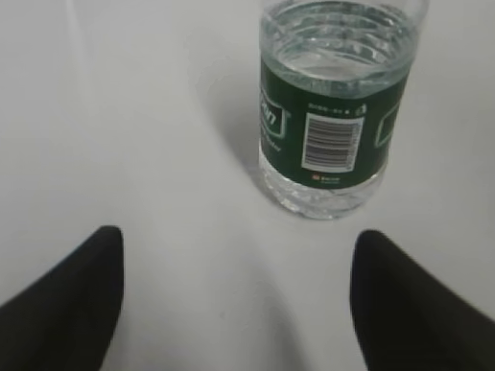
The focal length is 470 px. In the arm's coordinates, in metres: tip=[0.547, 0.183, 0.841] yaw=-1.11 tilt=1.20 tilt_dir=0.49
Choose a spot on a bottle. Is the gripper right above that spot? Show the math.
Bottle: pixel (338, 102)
Spot straight below the gripper: (251, 369)
Offset right in the picture: about 0.034 m
Offset up in the picture: about 0.060 m
Picture right, in the arm's axes = (cos(yaw), sin(yaw)) = (cos(-1.11), sin(-1.11)) = (0.445, -0.896)
Picture up, in the arm's axes = (-sin(yaw), cos(yaw)) = (0.896, 0.445)
Move = offset right * picture right + offset up * picture up = 0.034 * (0.445, -0.896) + 0.060 * (0.896, 0.445) = (0.069, -0.004) m
New position = tip + move = (0.547, 0.183) + (0.069, -0.004) = (0.616, 0.179) m
Distance to move = sqrt(0.069^2 + (-0.004)^2) = 0.069 m
Lined up (within 0.02 m)? 0.069 >= 0.02, so no
